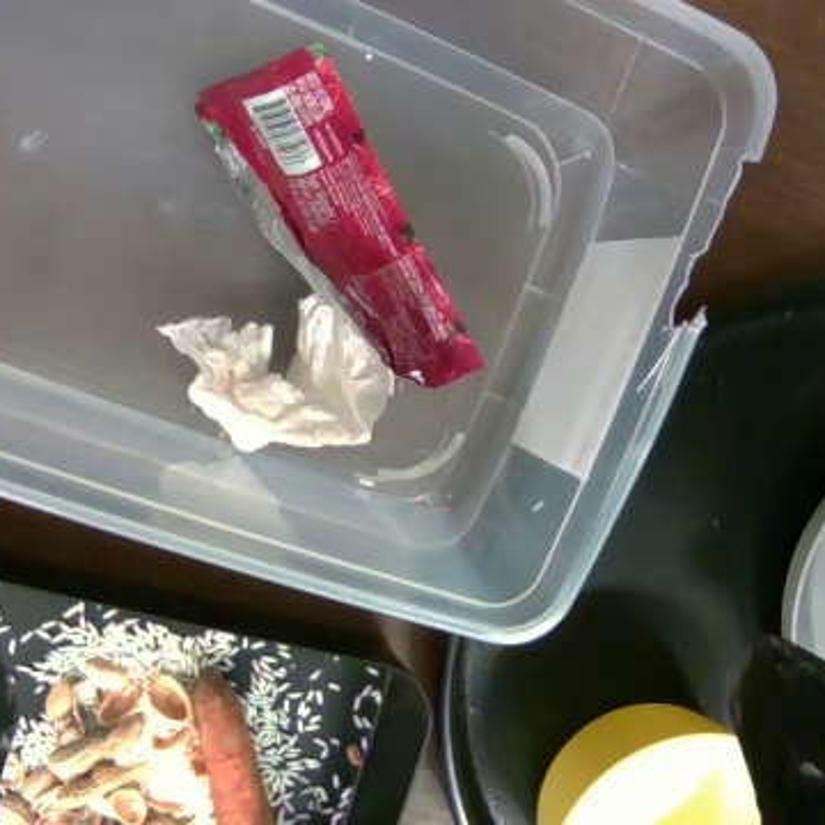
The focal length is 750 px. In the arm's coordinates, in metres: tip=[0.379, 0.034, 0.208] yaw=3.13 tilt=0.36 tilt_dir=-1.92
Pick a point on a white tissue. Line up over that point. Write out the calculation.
White tissue: pixel (315, 409)
Spot straight below the gripper: (317, 448)
Gap right in the picture ~ -0.001 m
Gap up in the picture ~ 0.015 m
Picture right, in the arm's axes = (cos(yaw), sin(yaw)) = (cos(3.13), sin(3.13)) = (-1.000, 0.012)
Picture up, in the arm's axes = (-sin(yaw), cos(yaw)) = (-0.012, -1.000)
Move = gap right * picture right + gap up * picture up = -0.001 * (-1.000, 0.012) + 0.015 * (-0.012, -1.000) = (0.001, -0.015) m
Goal = tip + move = (0.379, 0.034) + (0.001, -0.015) = (0.380, 0.019) m
Length of the move = sqrt(0.001**2 + (-0.015)**2) = 0.015 m
Lined up before the move (within 0.02 m)? 0.015 < 0.02, so yes
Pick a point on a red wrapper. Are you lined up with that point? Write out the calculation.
Red wrapper: pixel (278, 111)
Spot straight below the gripper: (317, 448)
Gap right in the picture ~ -0.013 m
Gap up in the picture ~ 0.123 m
Picture right, in the arm's axes = (cos(yaw), sin(yaw)) = (cos(3.13), sin(3.13)) = (-1.000, 0.012)
Picture up, in the arm's axes = (-sin(yaw), cos(yaw)) = (-0.012, -1.000)
Move = gap right * picture right + gap up * picture up = -0.013 * (-1.000, 0.012) + 0.123 * (-0.012, -1.000) = (0.012, -0.123) m
Goal = tip + move = (0.379, 0.034) + (0.012, -0.123) = (0.391, -0.089) m
Length of the move = sqrt(0.012**2 + (-0.123)**2) = 0.124 m
Lined up (within 0.02 m)? 0.124 >= 0.02, so no
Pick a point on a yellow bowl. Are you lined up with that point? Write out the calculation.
Yellow bowl: pixel (649, 766)
Spot straight below the gripper: (317, 448)
Gap right in the picture ~ 0.135 m
Gap up in the picture ~ -0.132 m
Picture right, in the arm's axes = (cos(yaw), sin(yaw)) = (cos(3.13), sin(3.13)) = (-1.000, 0.012)
Picture up, in the arm's axes = (-sin(yaw), cos(yaw)) = (-0.012, -1.000)
Move = gap right * picture right + gap up * picture up = 0.135 * (-1.000, 0.012) + (-0.132) * (-0.012, -1.000) = (-0.133, 0.134) m
Goal = tip + move = (0.379, 0.034) + (-0.133, 0.134) = (0.246, 0.168) m
Length of the move = sqrt((-0.133)**2 + 0.134**2) = 0.189 m
Lined up (within 0.02 m)? 0.189 >= 0.02, so no
